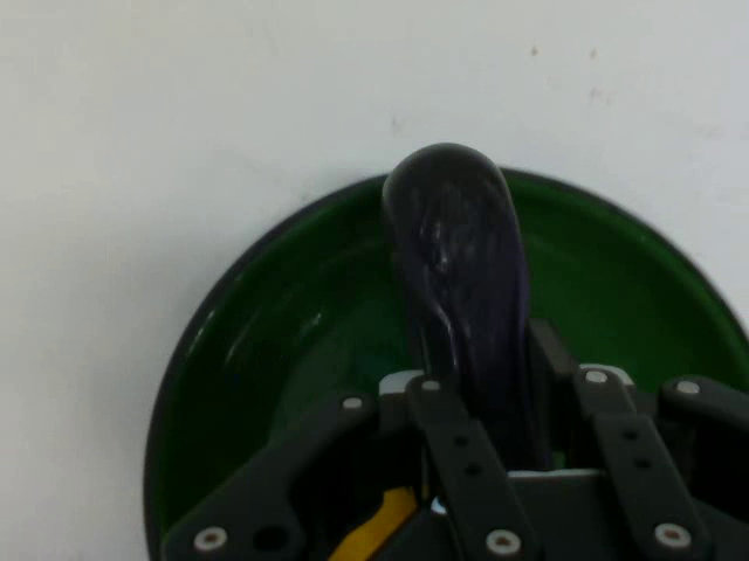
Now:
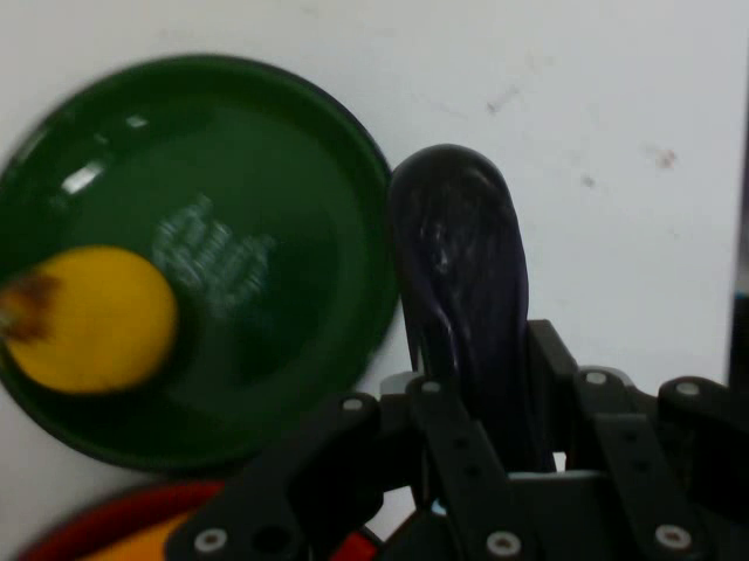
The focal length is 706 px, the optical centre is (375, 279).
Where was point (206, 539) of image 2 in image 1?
on the gripper
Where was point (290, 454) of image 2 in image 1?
on the gripper
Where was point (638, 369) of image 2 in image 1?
out of view
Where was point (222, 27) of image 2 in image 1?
[483, 124]
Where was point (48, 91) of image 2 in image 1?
[242, 210]
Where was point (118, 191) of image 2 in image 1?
[340, 363]
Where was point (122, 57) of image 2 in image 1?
[343, 165]
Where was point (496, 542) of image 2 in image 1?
on the gripper
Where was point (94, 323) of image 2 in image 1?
out of view
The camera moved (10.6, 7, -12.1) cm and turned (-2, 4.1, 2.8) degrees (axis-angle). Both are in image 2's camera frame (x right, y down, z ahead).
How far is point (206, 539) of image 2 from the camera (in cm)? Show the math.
In image 1: it moves with the camera, so can't triangulate
Depth by eye ~ 10.5 cm
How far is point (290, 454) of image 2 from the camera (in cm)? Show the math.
In image 1: it moves with the camera, so can't triangulate
Depth by eye ~ 12.8 cm
